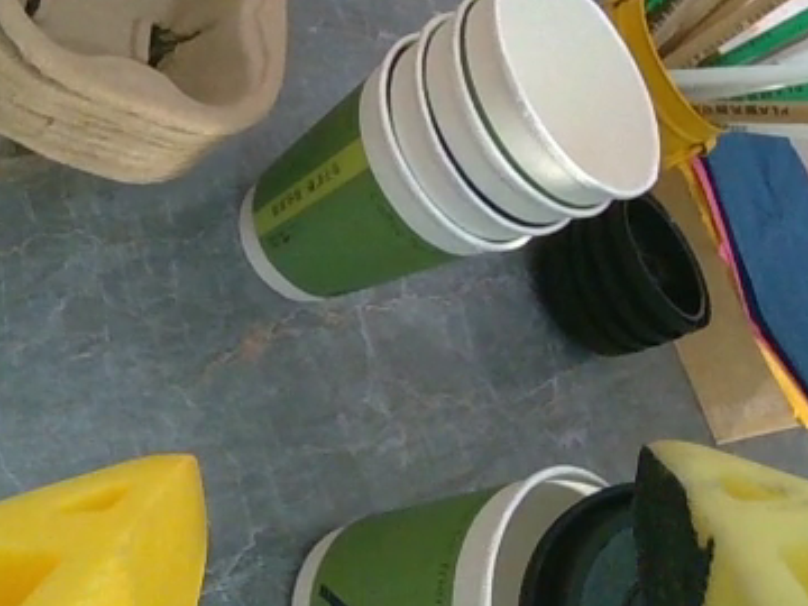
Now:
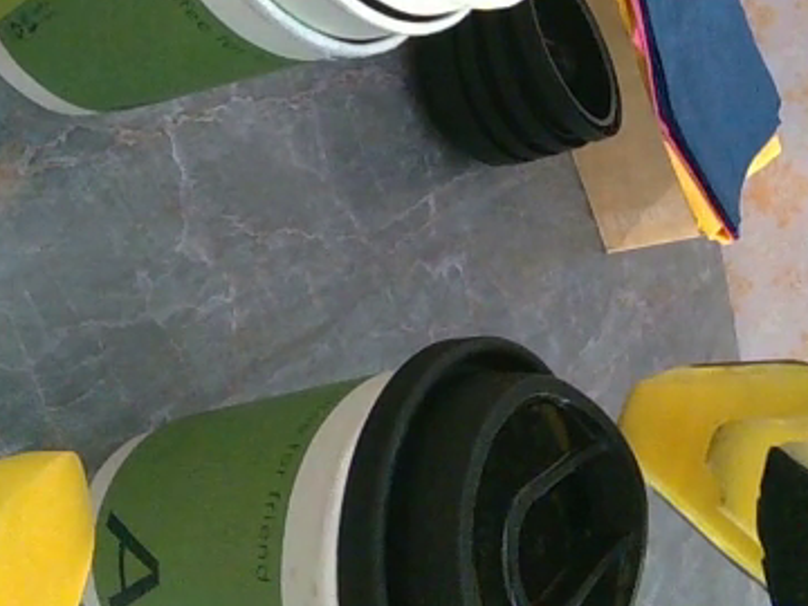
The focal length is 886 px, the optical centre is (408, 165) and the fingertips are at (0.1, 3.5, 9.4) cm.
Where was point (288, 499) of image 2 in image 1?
[455, 567]
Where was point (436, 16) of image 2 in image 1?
[547, 224]
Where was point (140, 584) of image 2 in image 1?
out of view
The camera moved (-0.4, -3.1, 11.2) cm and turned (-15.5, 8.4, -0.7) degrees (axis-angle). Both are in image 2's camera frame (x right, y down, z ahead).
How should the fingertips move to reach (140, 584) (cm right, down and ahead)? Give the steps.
Match in image 1: out of view, so can't triangulate
Depth ≈ 20.6 cm
Right of the camera = (x − centre x) × depth ÷ focal length = (140 − 408) × 20.6 ÷ 886 = -6.2 cm
Down from the camera = (y − centre y) × depth ÷ focal length = (584 − 165) × 20.6 ÷ 886 = 9.7 cm
From the fingertips = (right, down, depth) − fingertips = (-6.2, 9.7, 20.6) − (0.1, 3.5, 9.4) = (-6.3, 6.2, 11.2) cm
If I closed now, would that point be between the fingertips? no
